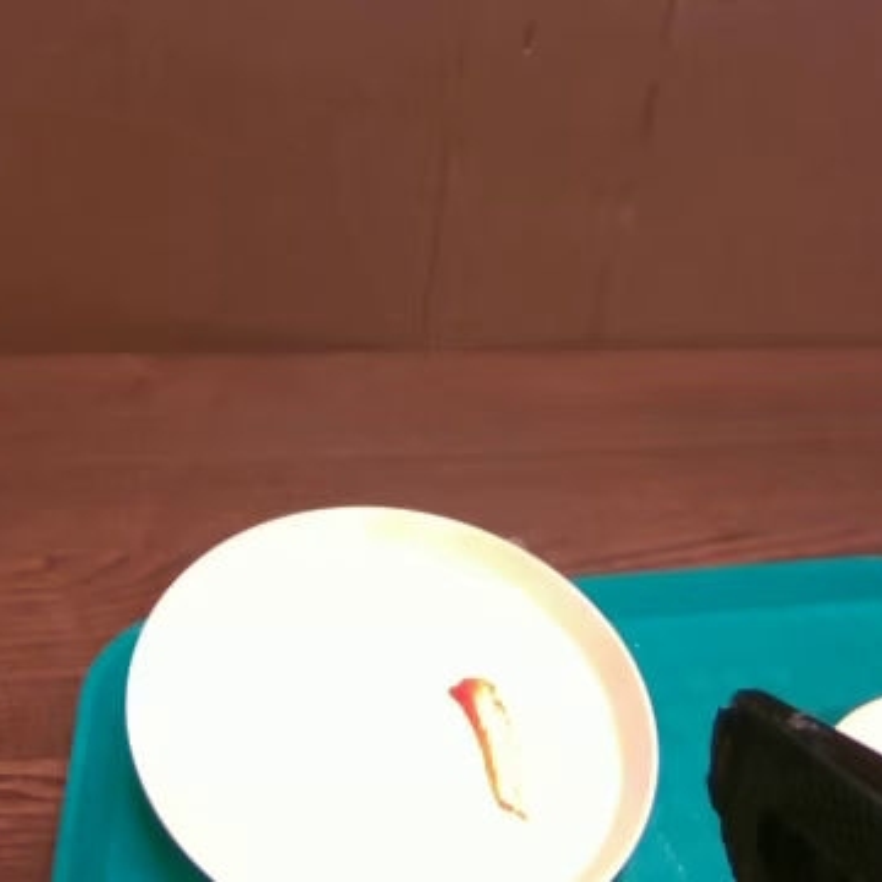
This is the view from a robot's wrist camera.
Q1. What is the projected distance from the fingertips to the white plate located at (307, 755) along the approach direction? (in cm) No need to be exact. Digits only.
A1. 14

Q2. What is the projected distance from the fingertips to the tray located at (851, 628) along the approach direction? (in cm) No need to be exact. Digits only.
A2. 22

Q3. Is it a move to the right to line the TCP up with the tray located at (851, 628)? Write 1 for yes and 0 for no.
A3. 1

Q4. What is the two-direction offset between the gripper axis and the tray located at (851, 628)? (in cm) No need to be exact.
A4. right 24, down 16

